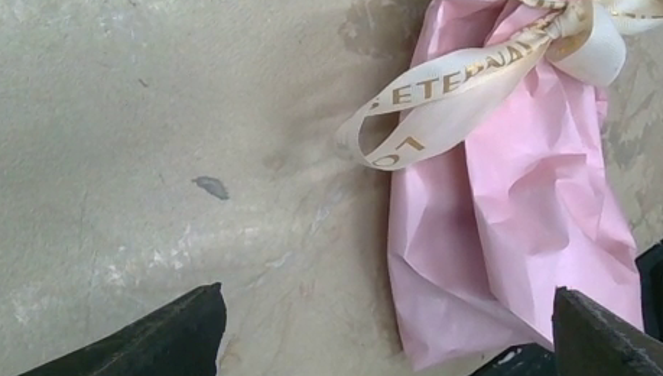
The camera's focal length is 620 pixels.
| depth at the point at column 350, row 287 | 27.1 cm. |
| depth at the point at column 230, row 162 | 23.1 cm. |
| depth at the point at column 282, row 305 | 25.2 cm. |
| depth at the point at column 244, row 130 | 23.3 cm. |
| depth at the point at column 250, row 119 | 23.4 cm. |
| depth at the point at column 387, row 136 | 24.5 cm. |
